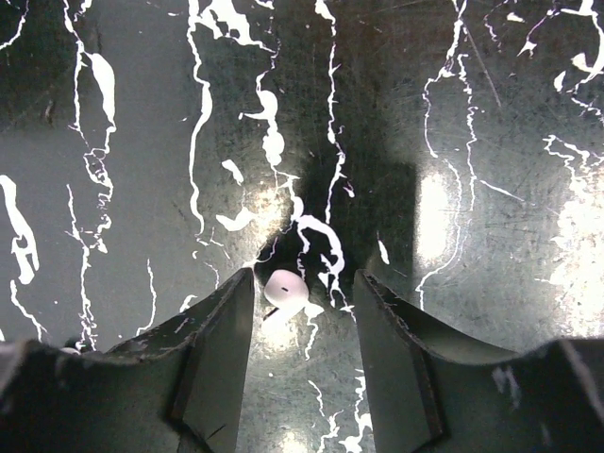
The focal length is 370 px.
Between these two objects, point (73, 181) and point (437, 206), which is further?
point (73, 181)

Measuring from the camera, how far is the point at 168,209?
0.522ft

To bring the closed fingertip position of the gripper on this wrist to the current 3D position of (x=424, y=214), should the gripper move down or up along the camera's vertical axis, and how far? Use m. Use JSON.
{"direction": "up", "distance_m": 0.026}

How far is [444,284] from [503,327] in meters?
0.030

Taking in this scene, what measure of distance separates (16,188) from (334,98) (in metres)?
0.150

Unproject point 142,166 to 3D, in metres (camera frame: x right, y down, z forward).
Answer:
(-0.069, -0.027, 0.156)

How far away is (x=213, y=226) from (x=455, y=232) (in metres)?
0.098

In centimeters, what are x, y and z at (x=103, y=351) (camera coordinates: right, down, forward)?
(-10.0, 6.0, 18.1)

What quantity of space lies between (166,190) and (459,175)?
0.119 meters

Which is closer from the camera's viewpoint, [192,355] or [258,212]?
[192,355]

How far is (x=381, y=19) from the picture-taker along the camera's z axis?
0.131 meters

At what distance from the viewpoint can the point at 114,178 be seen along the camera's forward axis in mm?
160

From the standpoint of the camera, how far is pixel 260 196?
0.152 m

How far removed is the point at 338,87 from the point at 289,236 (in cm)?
6.1

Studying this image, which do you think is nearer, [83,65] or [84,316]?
[83,65]

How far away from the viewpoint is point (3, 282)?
0.594 feet

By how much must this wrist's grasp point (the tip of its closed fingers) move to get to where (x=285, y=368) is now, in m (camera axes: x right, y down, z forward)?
(-0.007, 0.044, 0.019)

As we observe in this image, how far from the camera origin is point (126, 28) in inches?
5.69

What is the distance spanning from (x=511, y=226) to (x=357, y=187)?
6.1 cm

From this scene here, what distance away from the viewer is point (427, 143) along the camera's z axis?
0.138 meters

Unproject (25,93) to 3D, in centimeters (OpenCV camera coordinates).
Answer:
(-12.1, -5.9, 15.7)

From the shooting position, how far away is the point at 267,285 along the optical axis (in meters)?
0.151

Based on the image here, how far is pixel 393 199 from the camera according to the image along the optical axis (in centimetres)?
14.4

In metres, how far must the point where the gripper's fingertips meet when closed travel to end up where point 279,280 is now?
0.009

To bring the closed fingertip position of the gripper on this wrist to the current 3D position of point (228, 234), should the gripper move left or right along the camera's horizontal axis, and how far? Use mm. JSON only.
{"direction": "left", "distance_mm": 31}

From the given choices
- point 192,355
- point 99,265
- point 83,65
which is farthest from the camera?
point 99,265

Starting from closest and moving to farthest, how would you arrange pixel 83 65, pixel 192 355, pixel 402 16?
pixel 192 355 < pixel 402 16 < pixel 83 65
